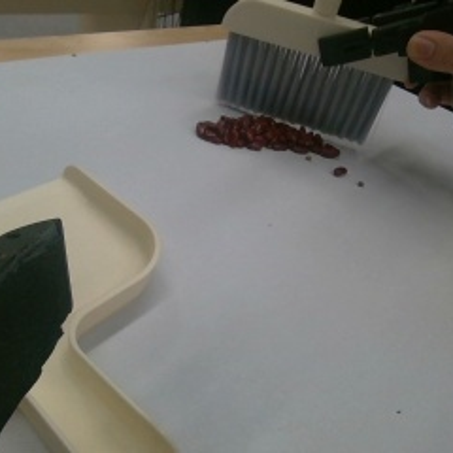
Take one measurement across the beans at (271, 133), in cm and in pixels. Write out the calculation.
True size ≈ 11.9 cm
Endpoints: (197, 126), (323, 139)
Size in pixels = sqrt((323 - 197)^2 + (139 - 126)^2) = 127 px
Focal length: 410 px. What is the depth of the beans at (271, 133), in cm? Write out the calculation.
Distance = focal length * true size / size in pixels = 410 * 11.9 / 127 = 38.4 cm
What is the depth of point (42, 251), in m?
0.077
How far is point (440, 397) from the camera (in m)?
0.206
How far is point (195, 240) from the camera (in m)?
0.251
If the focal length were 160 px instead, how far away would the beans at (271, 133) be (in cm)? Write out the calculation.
Distance = focal length * true size / size in pixels = 160 * 11.9 / 127 = 15.0 cm
